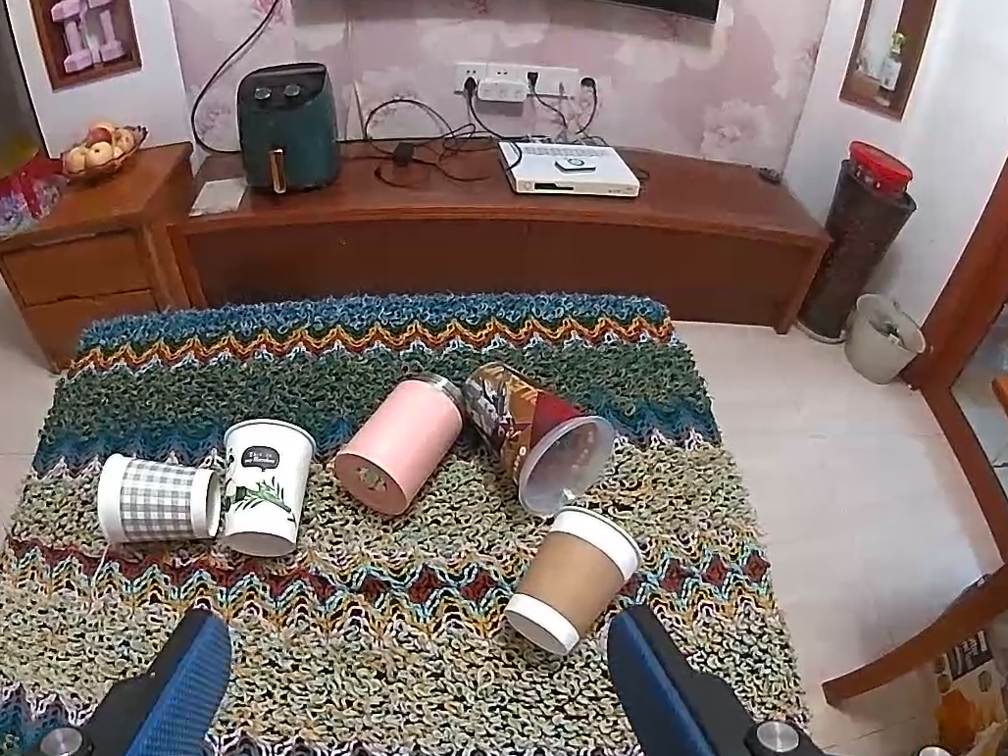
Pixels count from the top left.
Suppose the right arm holds the green air fryer at (289, 145) and the left arm holds the white panda cup at (267, 455), each across its width. Which arm has its fingers closer together, left arm or right arm?
Options: left arm | right arm
left arm
Which way should the white panda cup at (267, 455) slide to get closer to the centre of the photo, left or right?
Options: right | left
right
If this photo were flipped top-to-bottom, on which side of centre would the green air fryer at (289, 145) be: left or right?
Options: left | right
left
If both sat the same distance from one lamp, which of the green air fryer at (289, 145) or the white panda cup at (267, 455) would cast the larger shadow?
Options: the white panda cup | the green air fryer
the green air fryer
Suppose the lens faces north horizontally: is the white panda cup at (267, 455) more to the west or east of the image centre?
Options: west | east
west
To touch the green air fryer at (289, 145), would the camera have to travel farther than the white panda cup at (267, 455) is from it?
Options: yes | no
yes
